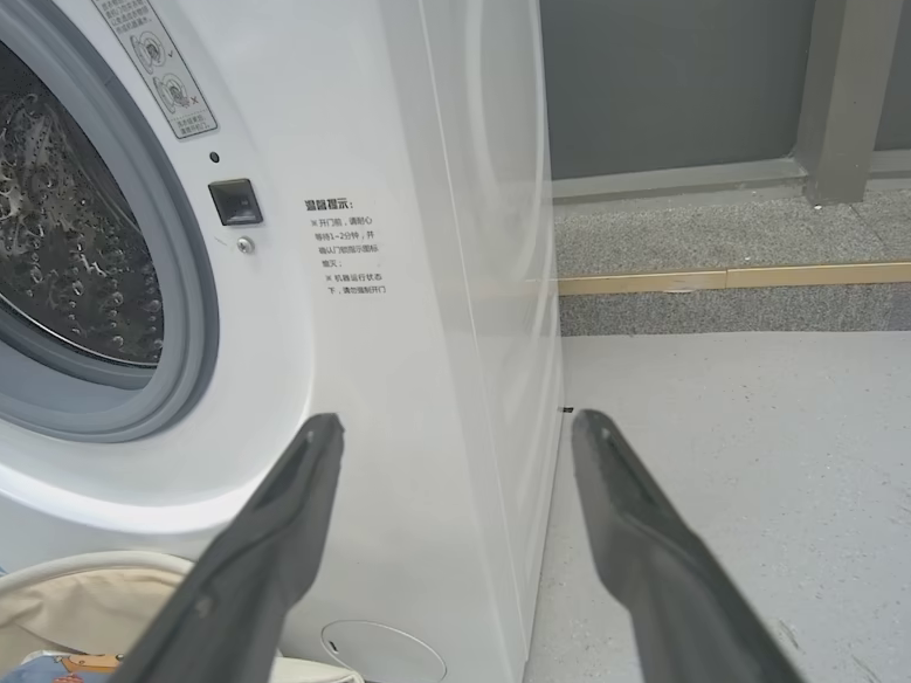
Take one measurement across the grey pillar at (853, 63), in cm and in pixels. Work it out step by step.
Physical span ≈ 11.9 cm
Edge pixels: (809, 57), (889, 68)
Apparent span = √((889 - 809)² + (68 - 57)²) = 81 px
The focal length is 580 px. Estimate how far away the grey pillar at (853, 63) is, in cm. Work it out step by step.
Distance from the camera = focal length · physical span / apparent span = 580 · 11.9 / 81 = 85.2 cm
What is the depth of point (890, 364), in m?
0.823
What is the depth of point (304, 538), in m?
0.088
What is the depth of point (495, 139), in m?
0.377
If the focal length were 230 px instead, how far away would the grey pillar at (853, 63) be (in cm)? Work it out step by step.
Distance from the camera = focal length · physical span / apparent span = 230 · 11.9 / 81 = 33.8 cm
